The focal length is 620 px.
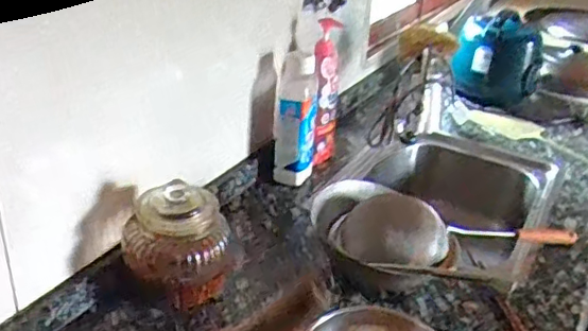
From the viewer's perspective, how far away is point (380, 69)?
5.480 ft

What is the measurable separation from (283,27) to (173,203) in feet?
1.69

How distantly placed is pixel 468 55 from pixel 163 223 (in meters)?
1.15

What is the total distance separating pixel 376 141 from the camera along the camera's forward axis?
4.287 feet

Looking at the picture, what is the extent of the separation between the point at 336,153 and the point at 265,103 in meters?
0.24

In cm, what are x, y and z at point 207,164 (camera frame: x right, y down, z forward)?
(-15.7, -0.1, 112.3)

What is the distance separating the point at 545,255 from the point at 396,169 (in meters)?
0.44

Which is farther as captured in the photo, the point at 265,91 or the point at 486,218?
the point at 486,218

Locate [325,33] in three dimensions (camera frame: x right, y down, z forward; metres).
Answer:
(0.061, -0.256, 1.201)

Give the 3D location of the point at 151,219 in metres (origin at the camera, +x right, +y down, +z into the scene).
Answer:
(-0.187, 0.070, 0.812)

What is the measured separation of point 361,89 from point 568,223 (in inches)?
24.25

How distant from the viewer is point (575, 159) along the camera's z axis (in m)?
1.47

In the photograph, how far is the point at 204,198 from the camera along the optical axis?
838 millimetres

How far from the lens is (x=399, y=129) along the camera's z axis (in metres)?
1.49

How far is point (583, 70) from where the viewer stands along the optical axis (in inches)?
80.16

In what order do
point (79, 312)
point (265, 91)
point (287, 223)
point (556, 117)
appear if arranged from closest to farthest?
point (79, 312), point (287, 223), point (265, 91), point (556, 117)

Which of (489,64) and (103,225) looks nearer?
(103,225)

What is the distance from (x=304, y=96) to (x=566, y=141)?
82.1cm

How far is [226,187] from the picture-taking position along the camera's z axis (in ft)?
3.65

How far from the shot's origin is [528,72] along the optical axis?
170.2cm

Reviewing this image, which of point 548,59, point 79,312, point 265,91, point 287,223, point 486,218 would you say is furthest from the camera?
point 548,59

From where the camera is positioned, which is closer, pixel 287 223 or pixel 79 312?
pixel 79 312

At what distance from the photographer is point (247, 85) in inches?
44.92
